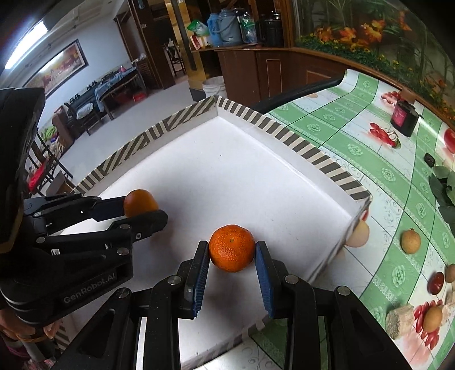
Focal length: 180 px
What's the orange at (231, 244)'s width in centimeters? Roughly is fine. Reply in plain English.
The orange at (231, 244) is approximately 3 centimeters in width.
What's the depth of the white bucket in this frame in centimeters? Roughly is fine. Reply in plain English.
Seen from the camera, the white bucket lies at a depth of 146 centimeters.
From this vantage point, how far off is the orange at (231, 244) in centimeters? Roughly is fine. Reply in plain English.
The estimated depth of the orange at (231, 244) from the camera is 11 centimeters.
